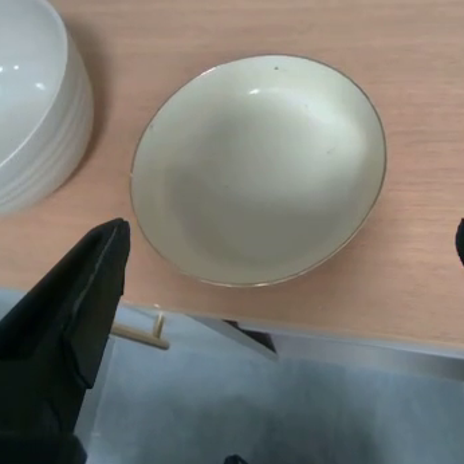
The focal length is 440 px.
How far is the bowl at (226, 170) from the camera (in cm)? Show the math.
True span ≈ 15.8 cm
Edges: (132, 170), (385, 170)
Apparent span = 385 − 132 = 253 px
Distance = focal length × true span / apparent span = 440 × 15.8 / 253 = 27.5 cm
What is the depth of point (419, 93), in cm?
29.0
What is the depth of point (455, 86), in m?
0.29
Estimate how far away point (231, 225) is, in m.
0.27
